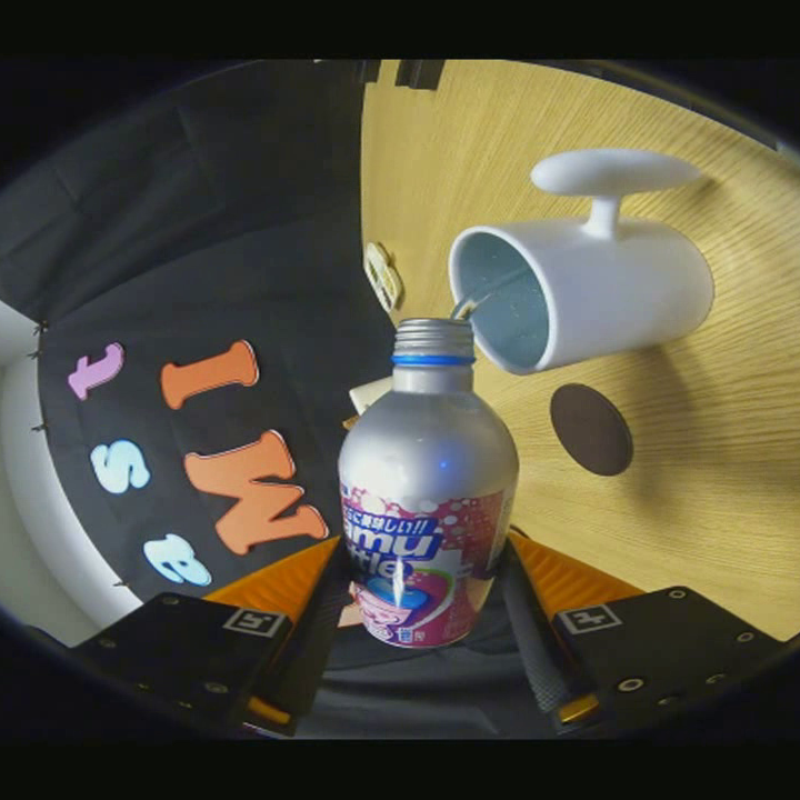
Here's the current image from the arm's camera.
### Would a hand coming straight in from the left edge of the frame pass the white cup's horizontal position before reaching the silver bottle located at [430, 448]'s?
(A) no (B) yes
A

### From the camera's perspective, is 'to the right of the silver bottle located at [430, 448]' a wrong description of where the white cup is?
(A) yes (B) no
B

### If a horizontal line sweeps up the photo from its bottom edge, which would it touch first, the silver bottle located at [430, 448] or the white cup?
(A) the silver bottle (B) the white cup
A

